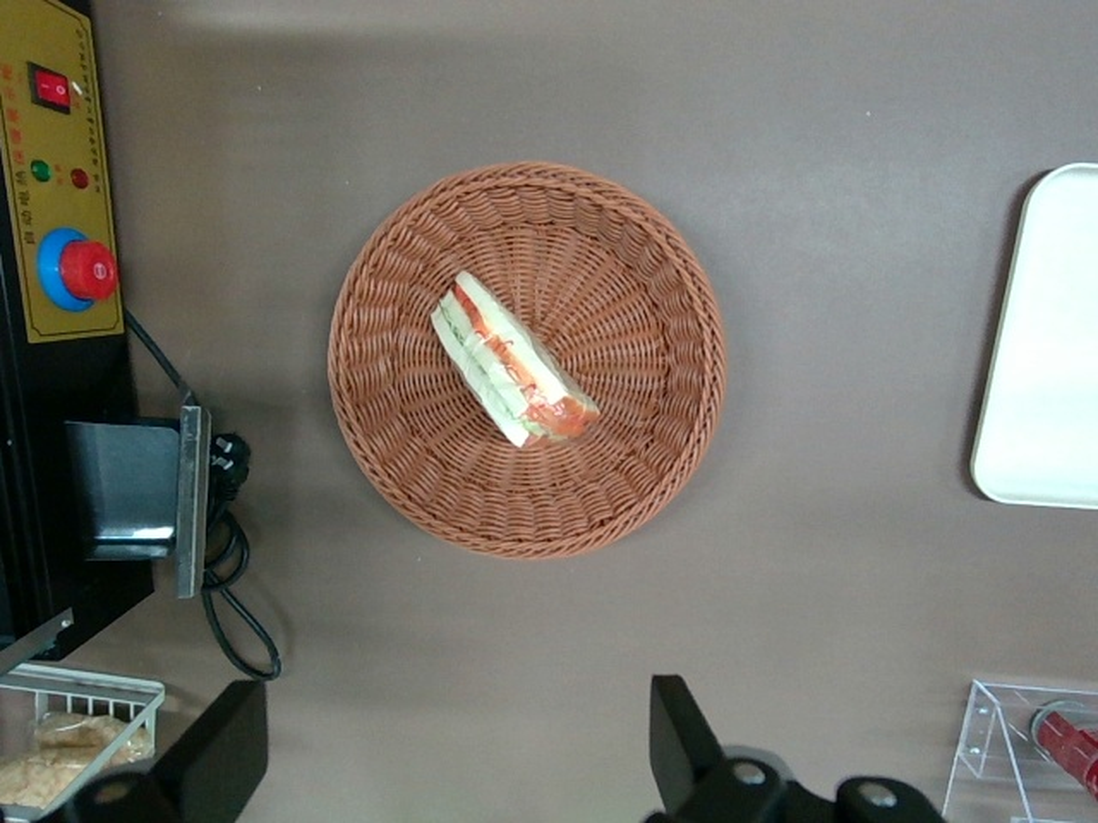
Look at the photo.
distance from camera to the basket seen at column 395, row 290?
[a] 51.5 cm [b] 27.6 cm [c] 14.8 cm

[a] 51.5 cm

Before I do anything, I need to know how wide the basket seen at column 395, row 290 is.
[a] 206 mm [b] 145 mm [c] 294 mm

[c] 294 mm

